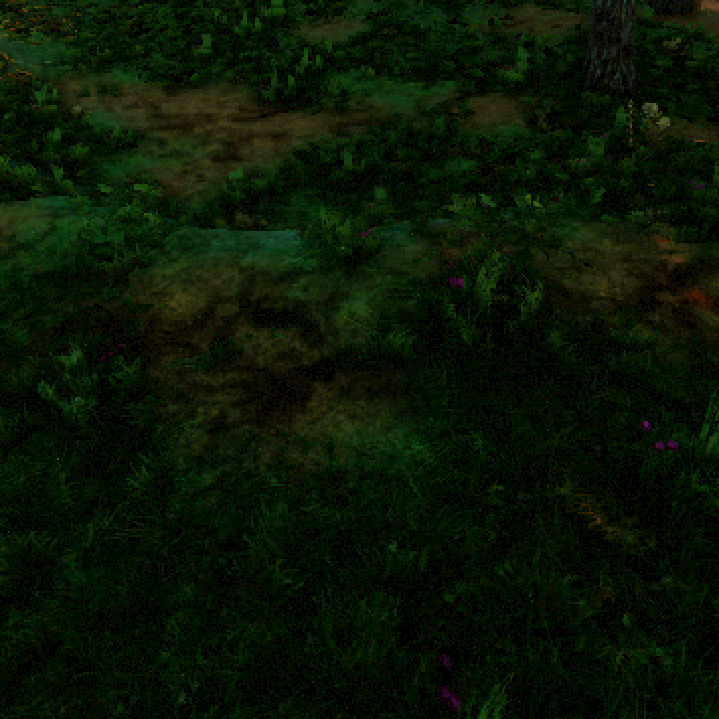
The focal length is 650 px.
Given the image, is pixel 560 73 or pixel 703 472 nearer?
pixel 703 472

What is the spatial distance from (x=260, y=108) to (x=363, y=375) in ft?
26.4

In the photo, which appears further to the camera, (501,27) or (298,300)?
(501,27)

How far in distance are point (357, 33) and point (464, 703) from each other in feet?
40.1

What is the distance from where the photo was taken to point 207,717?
8.52ft

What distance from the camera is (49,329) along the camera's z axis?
4573mm

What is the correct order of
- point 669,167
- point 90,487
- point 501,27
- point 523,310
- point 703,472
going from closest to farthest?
point 703,472 → point 90,487 → point 523,310 → point 669,167 → point 501,27

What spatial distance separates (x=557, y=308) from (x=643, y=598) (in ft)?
6.24

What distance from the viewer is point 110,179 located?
8.72m

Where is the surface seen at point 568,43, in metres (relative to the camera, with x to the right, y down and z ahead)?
(3.61, -5.46, 10.43)

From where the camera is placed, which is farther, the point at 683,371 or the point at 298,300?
the point at 298,300

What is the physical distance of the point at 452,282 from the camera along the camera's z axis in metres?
3.99

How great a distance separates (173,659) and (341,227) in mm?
2839

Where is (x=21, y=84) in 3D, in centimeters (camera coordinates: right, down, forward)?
(-620, -508, 1149)

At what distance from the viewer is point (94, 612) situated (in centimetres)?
299

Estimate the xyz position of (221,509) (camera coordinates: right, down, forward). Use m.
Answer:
(-0.67, 0.71, 3.34)

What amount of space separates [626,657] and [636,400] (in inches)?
57.1

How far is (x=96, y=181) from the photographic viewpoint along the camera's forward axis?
8.57m

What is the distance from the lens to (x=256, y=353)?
13.7 feet

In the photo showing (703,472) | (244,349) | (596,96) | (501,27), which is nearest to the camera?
(703,472)

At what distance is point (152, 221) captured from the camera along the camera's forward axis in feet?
17.5

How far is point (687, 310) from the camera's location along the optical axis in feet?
13.7

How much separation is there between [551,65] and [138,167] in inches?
272
